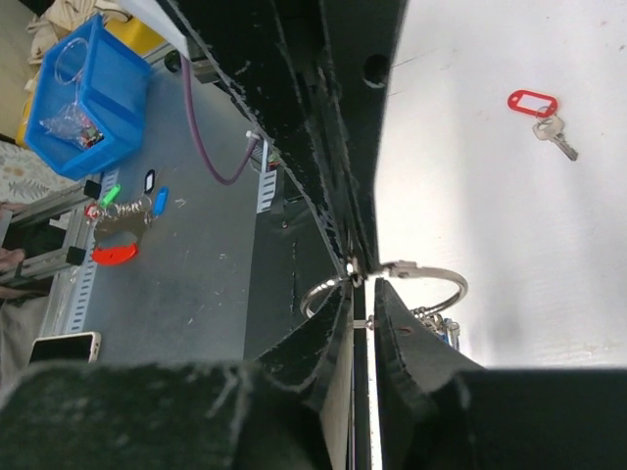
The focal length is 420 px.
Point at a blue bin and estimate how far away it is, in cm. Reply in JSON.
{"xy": [102, 70], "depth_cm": 68.7}
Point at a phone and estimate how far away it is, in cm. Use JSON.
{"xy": [76, 347], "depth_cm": 60.3}
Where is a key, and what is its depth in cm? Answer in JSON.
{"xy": [549, 126], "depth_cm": 38.8}
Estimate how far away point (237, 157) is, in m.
0.590
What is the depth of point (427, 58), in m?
0.488
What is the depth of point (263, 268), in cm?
49.7
